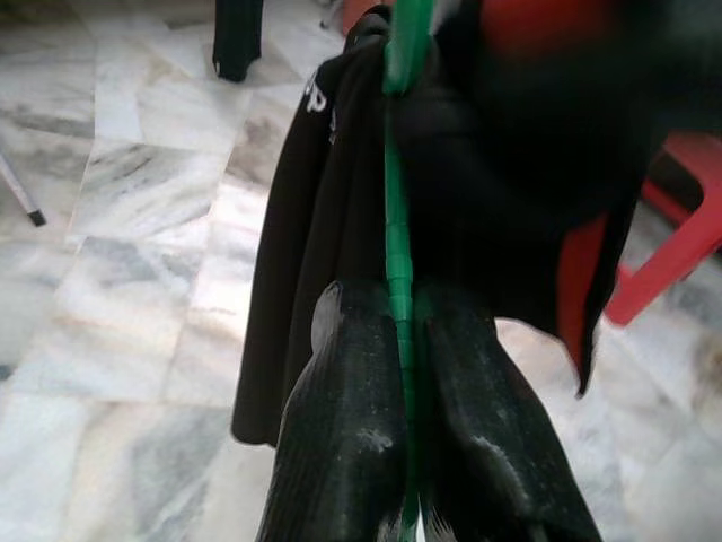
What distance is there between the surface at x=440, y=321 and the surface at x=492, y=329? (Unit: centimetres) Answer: 1 cm
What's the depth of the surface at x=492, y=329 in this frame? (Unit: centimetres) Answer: 7 cm
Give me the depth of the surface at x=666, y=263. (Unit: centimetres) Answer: 99 cm
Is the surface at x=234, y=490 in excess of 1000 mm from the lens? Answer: no
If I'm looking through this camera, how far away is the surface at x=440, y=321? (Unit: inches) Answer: 3 in
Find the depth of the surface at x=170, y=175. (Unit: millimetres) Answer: 1090 mm
